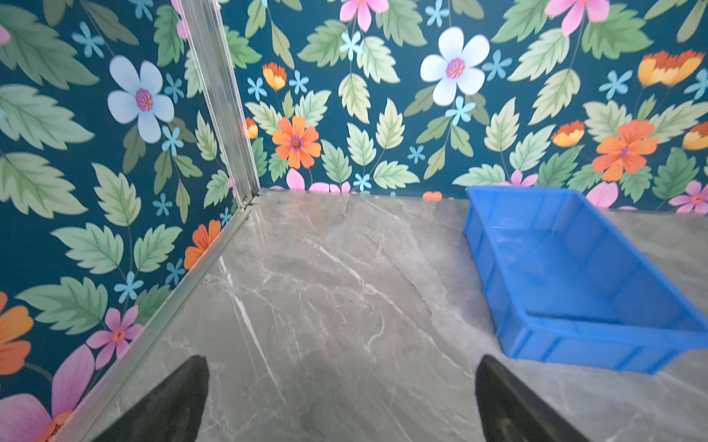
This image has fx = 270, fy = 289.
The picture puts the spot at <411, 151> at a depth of 45.4 centimeters.
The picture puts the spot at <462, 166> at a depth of 45.7 centimeters.
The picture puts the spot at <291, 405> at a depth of 22.9 centimeters.
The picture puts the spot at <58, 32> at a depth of 22.6 centimeters.
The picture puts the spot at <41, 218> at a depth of 22.6 centimeters.
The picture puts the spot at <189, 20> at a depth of 35.9 centimeters.
